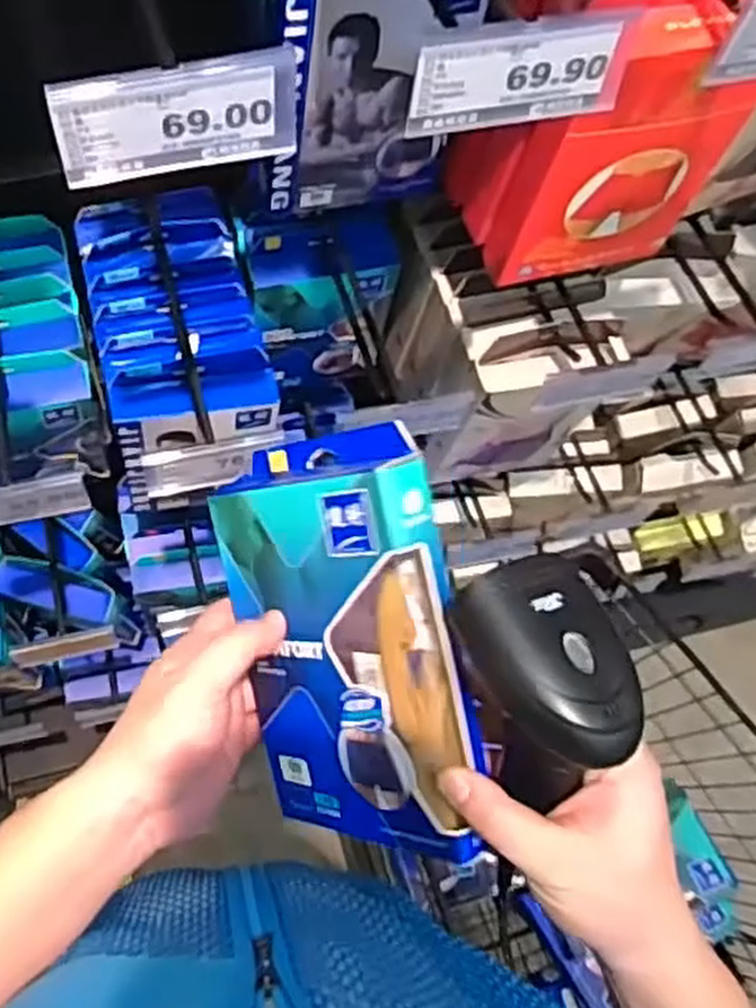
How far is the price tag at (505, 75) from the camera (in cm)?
39.1
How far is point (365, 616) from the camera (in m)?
0.445
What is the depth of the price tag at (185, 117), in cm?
37.1
